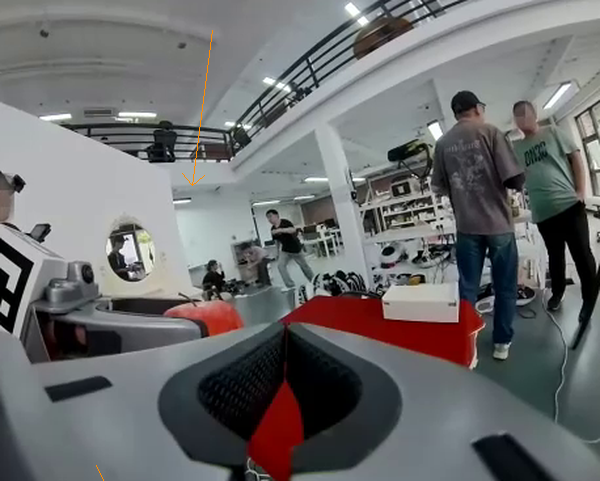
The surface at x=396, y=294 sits 0.66 m from the camera.
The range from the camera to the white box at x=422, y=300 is 0.56 m.
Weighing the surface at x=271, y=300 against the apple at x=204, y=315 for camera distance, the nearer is the apple at x=204, y=315.
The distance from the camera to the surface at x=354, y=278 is 2.35 m.
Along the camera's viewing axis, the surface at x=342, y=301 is 0.89 m out.
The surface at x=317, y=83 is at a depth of 2.38 m.
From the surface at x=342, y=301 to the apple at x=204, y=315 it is 0.82 m.
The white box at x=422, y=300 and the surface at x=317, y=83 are 3.05 m apart.
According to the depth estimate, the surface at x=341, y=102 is 2.08 m from the camera.
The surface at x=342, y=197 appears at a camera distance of 2.44 m.
